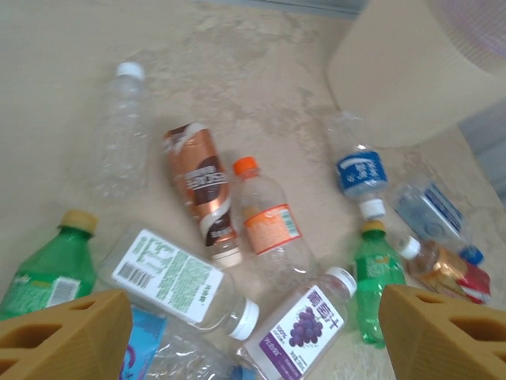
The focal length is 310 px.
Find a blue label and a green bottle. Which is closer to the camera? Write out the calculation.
Blue label: pixel (359, 168), depth ≈ 42.5 cm
Green bottle: pixel (378, 264), depth ≈ 37.6 cm
Depths: 37.6 < 42.5
Closer: green bottle
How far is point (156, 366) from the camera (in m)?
0.260
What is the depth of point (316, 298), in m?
0.338
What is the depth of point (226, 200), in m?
0.342
